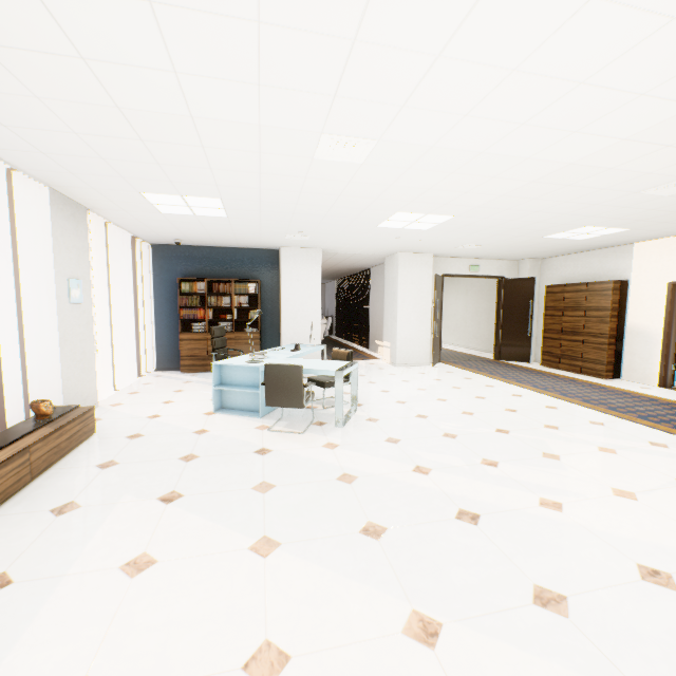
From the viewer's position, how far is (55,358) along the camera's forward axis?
4254 mm

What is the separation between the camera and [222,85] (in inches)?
86.5

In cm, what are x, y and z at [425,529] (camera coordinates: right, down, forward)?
(62, 136, 240)

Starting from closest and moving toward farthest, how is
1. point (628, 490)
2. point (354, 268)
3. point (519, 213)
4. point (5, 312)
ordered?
point (628, 490), point (5, 312), point (519, 213), point (354, 268)

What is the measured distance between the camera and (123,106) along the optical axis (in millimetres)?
2439

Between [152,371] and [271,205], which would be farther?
[152,371]

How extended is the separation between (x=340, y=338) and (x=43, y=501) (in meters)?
14.5

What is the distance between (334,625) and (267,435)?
2.61 metres

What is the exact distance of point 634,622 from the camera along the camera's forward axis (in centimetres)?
170

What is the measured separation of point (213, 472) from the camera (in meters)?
3.20

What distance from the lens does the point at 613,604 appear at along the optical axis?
1.81 meters

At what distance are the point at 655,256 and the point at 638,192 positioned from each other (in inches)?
157

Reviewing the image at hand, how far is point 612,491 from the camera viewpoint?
9.60 feet

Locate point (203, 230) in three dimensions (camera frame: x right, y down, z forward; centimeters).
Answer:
(-258, -205, 646)

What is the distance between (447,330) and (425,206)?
1065cm

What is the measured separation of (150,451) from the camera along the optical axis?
3.66 meters

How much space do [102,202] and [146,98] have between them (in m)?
3.08

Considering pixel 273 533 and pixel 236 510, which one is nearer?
pixel 273 533

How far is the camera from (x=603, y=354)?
7586 mm

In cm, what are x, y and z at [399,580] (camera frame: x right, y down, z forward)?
(36, 140, 196)

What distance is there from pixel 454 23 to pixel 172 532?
11.4 feet

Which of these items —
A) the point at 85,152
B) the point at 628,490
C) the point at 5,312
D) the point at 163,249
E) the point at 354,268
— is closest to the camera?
the point at 628,490

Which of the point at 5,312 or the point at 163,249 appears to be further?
the point at 163,249
